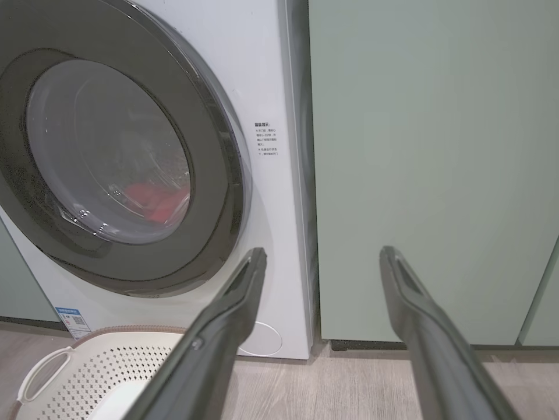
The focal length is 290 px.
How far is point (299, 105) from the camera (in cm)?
41.9
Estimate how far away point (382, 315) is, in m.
0.60
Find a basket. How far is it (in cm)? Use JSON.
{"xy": [115, 357], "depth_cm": 62.2}
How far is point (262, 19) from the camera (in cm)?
36.1
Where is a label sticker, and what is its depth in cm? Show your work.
Pixel: (265, 130)
Endpoints: (264, 122), (267, 156)
Span in pixels = sqrt((267 - 264)^2 + (156 - 122)^2) = 34 px
Physical span: about 4.9 cm
Depth = focal length * physical span / span in pixels = 290 * 4.9 / 34 = 41.8 cm
